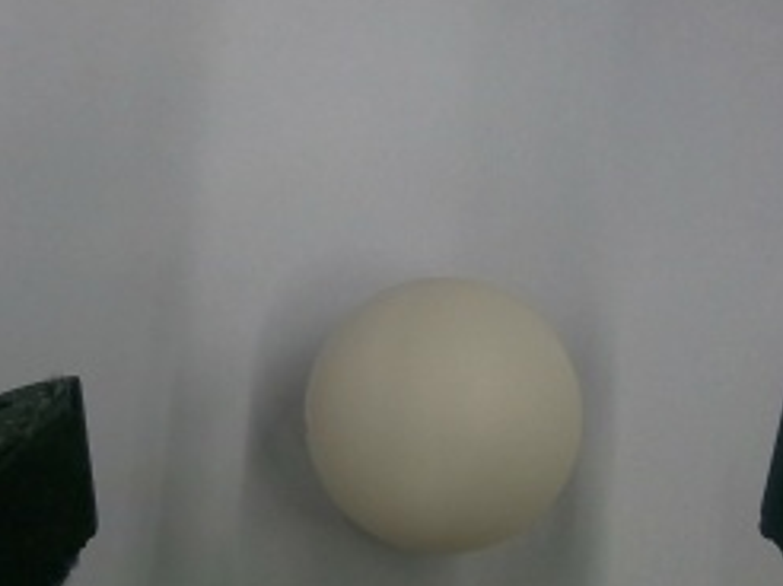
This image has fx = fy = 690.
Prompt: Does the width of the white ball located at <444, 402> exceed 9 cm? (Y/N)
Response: N

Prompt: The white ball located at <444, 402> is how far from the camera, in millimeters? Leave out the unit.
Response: 89

